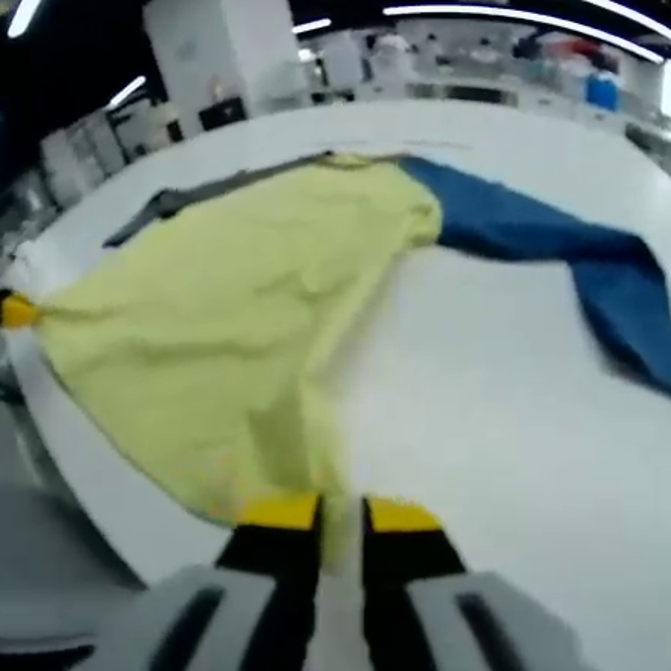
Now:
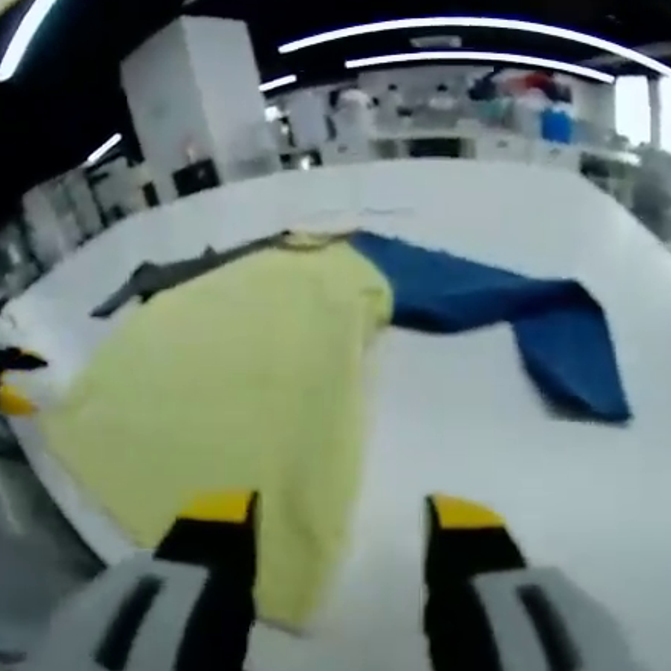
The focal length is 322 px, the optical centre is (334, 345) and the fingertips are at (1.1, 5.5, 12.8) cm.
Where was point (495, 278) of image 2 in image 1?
[553, 217]
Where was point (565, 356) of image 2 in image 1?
[625, 311]
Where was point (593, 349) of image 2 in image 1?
[653, 311]
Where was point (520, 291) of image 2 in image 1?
[580, 232]
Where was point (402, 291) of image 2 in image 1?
[452, 213]
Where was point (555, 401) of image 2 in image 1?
[610, 356]
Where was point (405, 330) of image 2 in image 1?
[452, 251]
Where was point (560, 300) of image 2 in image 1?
[621, 251]
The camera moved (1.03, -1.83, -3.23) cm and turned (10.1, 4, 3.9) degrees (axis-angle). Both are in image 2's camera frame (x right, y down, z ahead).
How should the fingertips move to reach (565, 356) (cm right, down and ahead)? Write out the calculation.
Same point in image 1: (625, 311)
Lens distortion: too large to triangulate
Depth by eye ≈ 19.6 cm
Right of the camera ≈ 17.3 cm
Down from the camera ≈ 0.8 cm
From the fingertips = (right, down, depth) − fingertips = (17.3, 0.8, 19.6) − (1.1, 5.5, 12.8) = (16.2, -4.7, 6.8) cm
Is that point where the fingertips would close? no
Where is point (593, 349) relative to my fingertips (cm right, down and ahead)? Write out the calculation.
Same point in image 1: (653, 311)
Lens distortion: too large to triangulate
Depth by eye ≈ 19.5 cm
Right of the camera ≈ 20.6 cm
Down from the camera ≈ 0.3 cm
From the fingertips = (right, down, depth) − fingertips = (20.6, 0.3, 19.5) − (1.1, 5.5, 12.8) = (19.5, -5.2, 6.7) cm
Is that point where the fingertips would close? no
